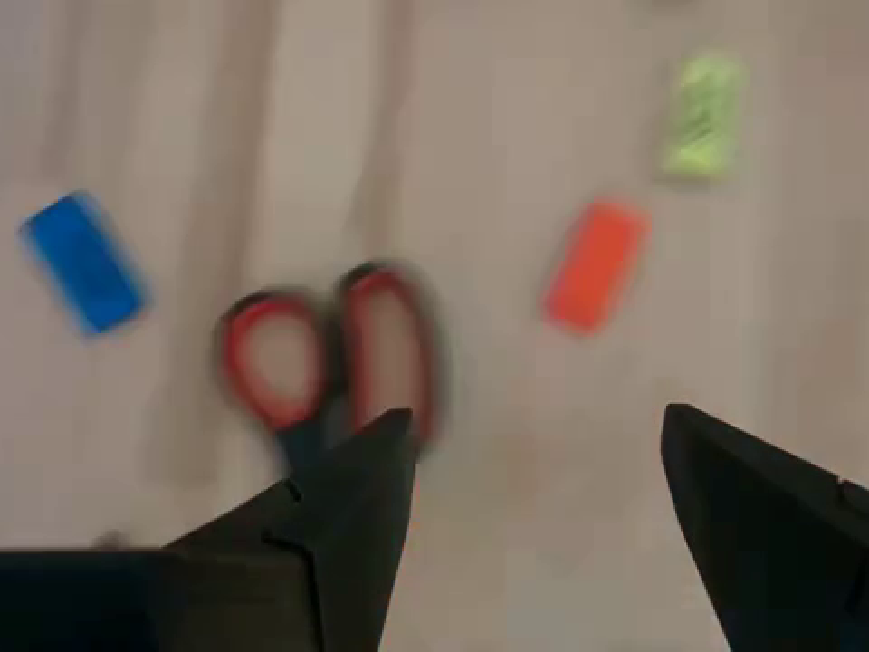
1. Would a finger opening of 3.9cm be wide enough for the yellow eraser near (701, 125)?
Yes
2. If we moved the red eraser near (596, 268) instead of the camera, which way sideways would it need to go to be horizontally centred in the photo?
left
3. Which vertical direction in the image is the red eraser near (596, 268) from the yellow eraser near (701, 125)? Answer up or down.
down
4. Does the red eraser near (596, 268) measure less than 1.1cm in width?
No
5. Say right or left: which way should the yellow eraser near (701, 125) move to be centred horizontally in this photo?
left
